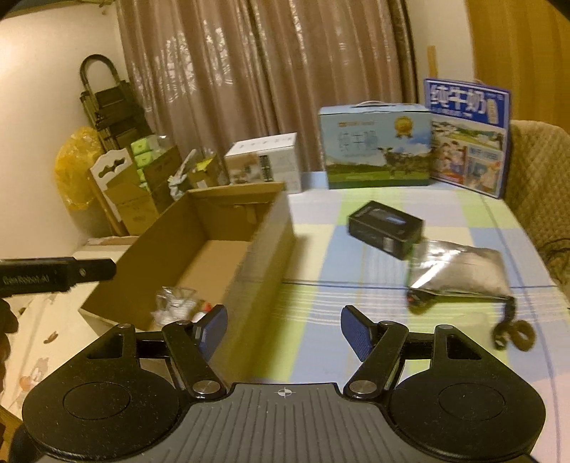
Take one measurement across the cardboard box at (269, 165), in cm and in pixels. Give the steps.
Real span ≈ 18.8 cm
Opposite edges: (227, 170), (299, 162)
Span in pixels = √((299 - 227)² + (170 - 162)²) = 72 px
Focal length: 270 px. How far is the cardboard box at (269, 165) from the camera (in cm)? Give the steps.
Distance = focal length · real span / span in pixels = 270 · 18.8 / 72 = 70.5 cm
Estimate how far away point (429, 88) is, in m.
0.504
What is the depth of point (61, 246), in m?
1.226
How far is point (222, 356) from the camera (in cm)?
24.5
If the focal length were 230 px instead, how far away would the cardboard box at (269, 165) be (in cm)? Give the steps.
Distance = focal length · real span / span in pixels = 230 · 18.8 / 72 = 60.1 cm
